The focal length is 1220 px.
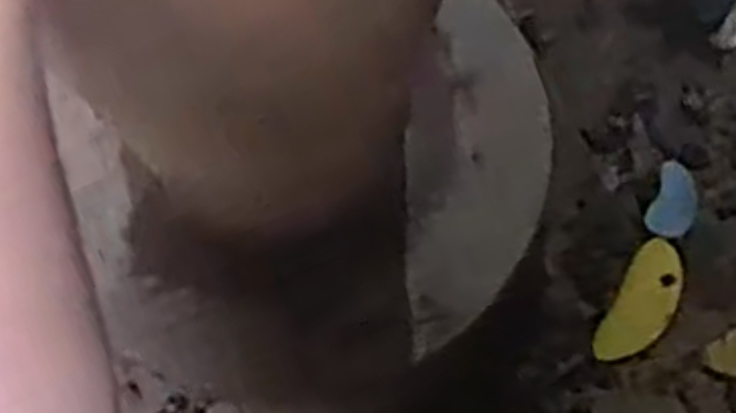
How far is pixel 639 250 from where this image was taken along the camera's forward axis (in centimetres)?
99.8

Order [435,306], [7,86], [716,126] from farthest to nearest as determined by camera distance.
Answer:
[716,126]
[435,306]
[7,86]

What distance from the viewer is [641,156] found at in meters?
1.02

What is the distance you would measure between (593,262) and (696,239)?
86 mm

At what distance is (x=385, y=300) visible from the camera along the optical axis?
937mm

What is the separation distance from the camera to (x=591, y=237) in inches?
39.38

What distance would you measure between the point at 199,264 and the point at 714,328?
16.17 inches

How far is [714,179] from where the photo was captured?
1.03 metres

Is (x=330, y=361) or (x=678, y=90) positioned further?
(x=678, y=90)

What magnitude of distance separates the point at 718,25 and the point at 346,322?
1.386 ft

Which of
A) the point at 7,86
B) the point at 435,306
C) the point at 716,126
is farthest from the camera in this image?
the point at 716,126

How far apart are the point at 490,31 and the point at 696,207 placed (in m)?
0.24

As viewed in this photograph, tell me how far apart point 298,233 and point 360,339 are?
0.10 meters

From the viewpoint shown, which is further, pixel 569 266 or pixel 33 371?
pixel 569 266

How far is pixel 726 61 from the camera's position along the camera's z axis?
1.06 meters

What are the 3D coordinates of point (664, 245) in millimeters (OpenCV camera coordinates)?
(242, 32, 991)

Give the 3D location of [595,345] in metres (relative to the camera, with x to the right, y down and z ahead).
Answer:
(0.181, 0.110, 0.969)

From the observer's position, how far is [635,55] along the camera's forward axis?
1051mm

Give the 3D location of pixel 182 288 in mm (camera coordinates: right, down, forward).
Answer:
(-141, 63, 937)

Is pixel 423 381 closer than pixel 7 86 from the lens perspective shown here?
No

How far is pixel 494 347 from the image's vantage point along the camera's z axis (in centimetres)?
94.8

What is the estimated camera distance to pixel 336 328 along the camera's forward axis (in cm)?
94.1

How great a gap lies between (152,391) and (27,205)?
694mm
